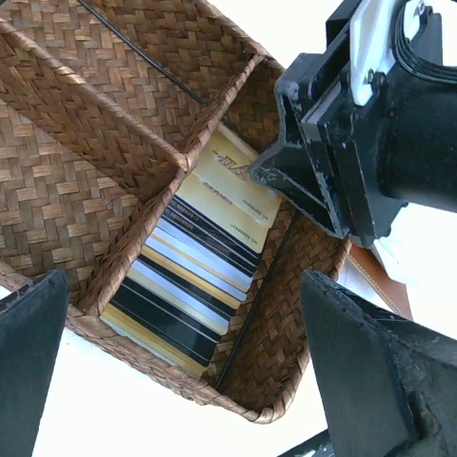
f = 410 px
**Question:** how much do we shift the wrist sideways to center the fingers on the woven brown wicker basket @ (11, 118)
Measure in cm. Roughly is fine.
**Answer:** 11 cm to the left

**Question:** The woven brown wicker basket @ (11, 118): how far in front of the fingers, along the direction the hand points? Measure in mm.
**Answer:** Roughly 136 mm

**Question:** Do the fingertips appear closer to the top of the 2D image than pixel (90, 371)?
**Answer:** Yes

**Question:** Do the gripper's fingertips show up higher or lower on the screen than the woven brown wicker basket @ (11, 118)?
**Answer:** Lower

